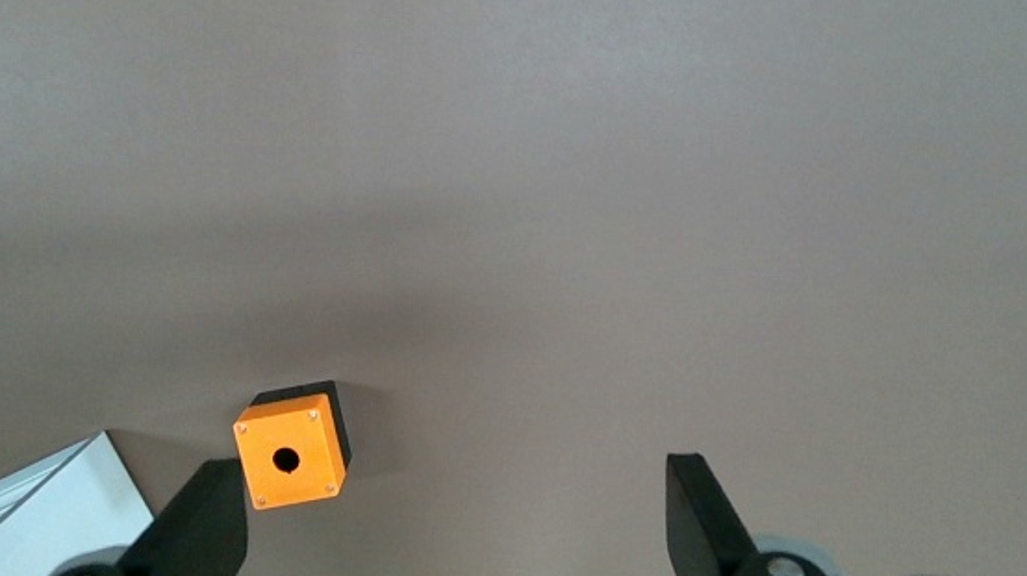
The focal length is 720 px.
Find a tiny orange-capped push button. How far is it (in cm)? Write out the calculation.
Location: (290, 436)
Edge pixels: (281, 388), (304, 501)
Size in the image = √((304 - 281)² + (501 - 388)²) = 115 px
Real size ≈ 9.8 cm
Distance from the camera = focal length · real size / size in the image = 720 · 9.8 / 115 = 61.4 cm
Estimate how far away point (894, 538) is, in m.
0.671
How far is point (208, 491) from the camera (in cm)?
13.3
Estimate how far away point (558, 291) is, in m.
0.631
